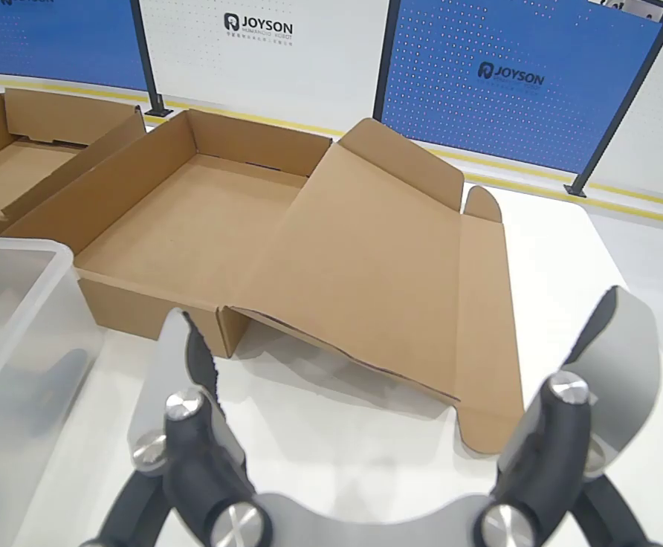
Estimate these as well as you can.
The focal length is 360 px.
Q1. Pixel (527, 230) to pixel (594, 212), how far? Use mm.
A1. roughly 2063 millimetres

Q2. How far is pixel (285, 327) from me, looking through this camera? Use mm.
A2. Its depth is about 264 millimetres.

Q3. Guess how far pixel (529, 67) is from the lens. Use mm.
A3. Its depth is about 1954 millimetres.

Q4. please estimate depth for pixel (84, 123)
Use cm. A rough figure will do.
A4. Estimated at 53 centimetres.

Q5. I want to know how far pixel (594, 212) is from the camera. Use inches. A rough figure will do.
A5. It's 80 inches away.

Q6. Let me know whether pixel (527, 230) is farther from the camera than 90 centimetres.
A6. no

